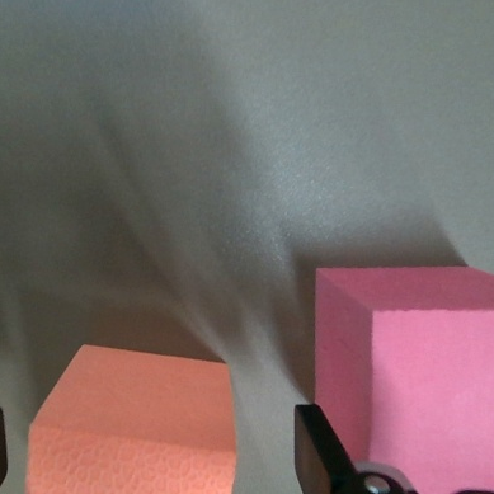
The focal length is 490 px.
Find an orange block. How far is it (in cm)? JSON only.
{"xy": [135, 433], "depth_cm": 13.8}
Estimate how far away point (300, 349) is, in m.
0.193
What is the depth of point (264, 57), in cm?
17.8
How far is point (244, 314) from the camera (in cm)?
19.2
